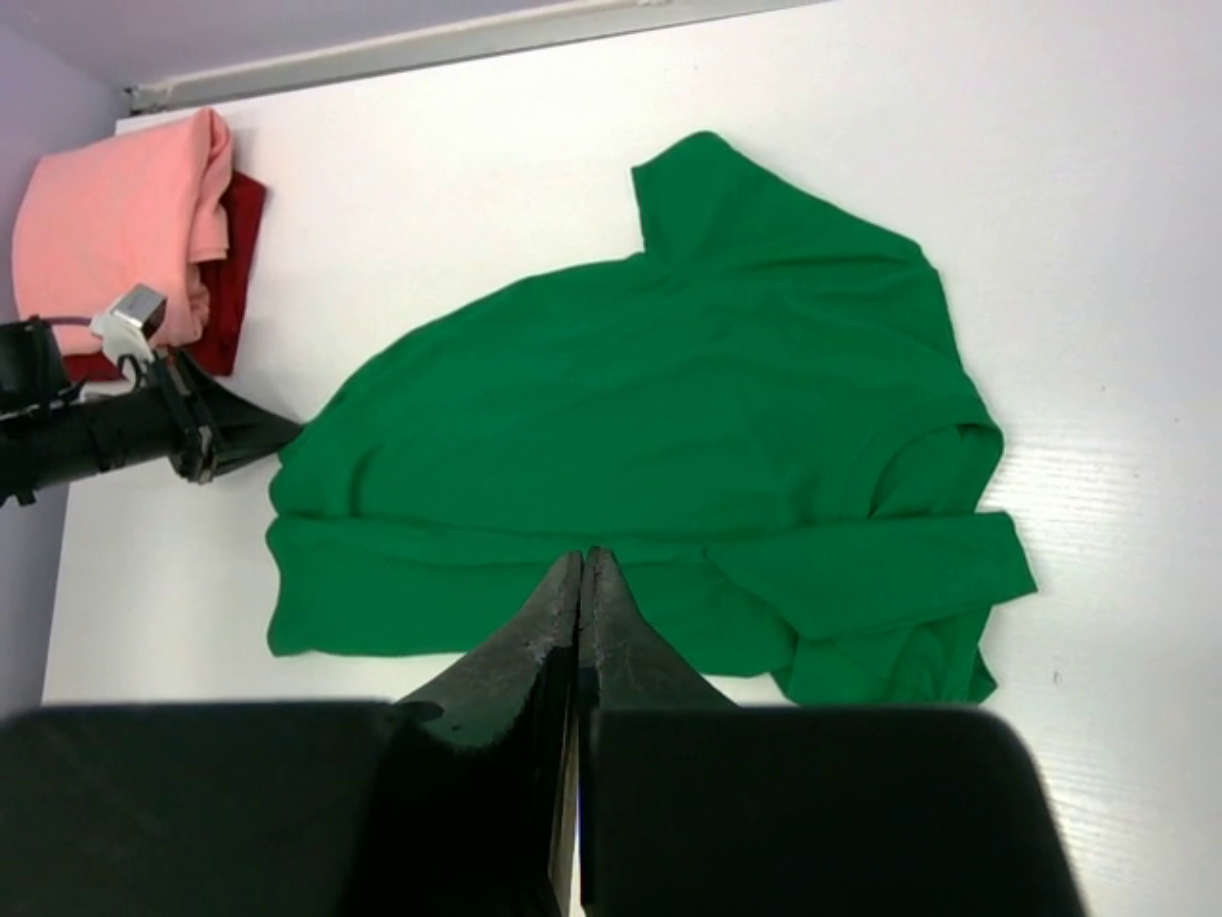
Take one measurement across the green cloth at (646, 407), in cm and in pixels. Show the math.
Real span ~ 49.1 cm
Endpoints: (349, 379), (1001, 441)
Apparent span = sqrt((1001 - 349)**2 + (441 - 379)**2) = 655 px
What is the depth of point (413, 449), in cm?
60.5
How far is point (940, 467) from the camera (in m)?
0.469
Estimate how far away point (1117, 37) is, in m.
0.466
